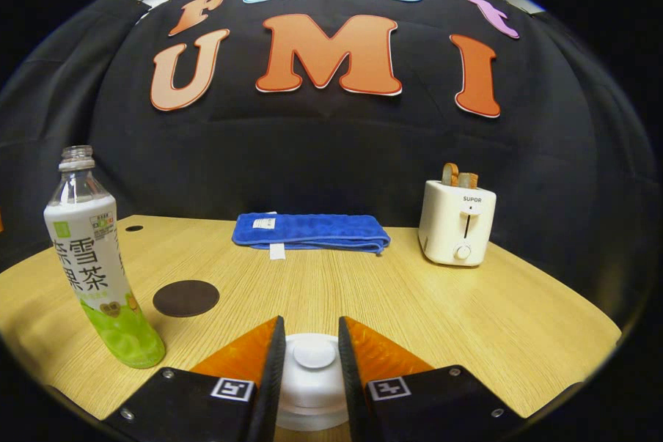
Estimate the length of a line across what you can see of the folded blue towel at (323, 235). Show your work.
Physical size ≈ 37.7 cm
Opposite edges: (232, 235), (388, 235)
Size in pixels = 388 - 232 = 156 px
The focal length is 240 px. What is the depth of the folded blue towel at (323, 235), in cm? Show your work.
Distance from the camera = focal length × physical size / size in pixels = 240 × 37.7 / 156 = 58.0 cm
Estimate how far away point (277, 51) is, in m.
0.51
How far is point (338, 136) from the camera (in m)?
0.59
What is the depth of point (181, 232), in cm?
59.7
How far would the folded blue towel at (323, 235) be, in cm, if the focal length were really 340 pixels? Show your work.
Distance from the camera = focal length × physical size / size in pixels = 340 × 37.7 / 156 = 82.2 cm
